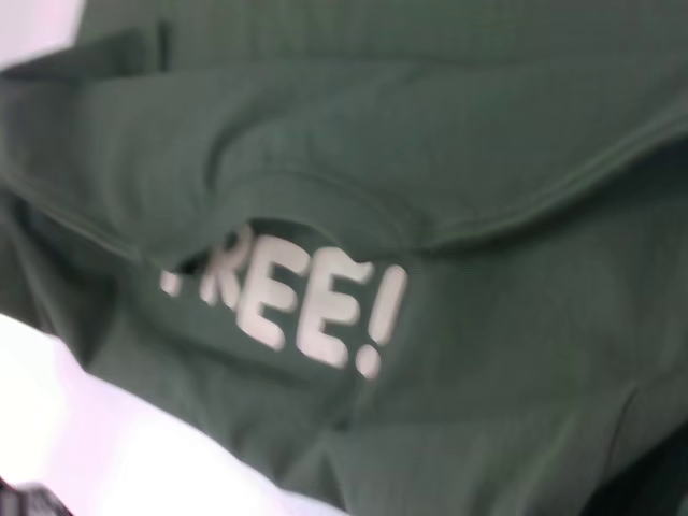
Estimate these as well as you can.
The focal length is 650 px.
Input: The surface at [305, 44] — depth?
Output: Approx. 14 inches.
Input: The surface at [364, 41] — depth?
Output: Approx. 13 inches.
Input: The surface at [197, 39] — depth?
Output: Approx. 17 inches.
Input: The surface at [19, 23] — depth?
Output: Approx. 23 inches.
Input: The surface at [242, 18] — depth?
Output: Approx. 16 inches.
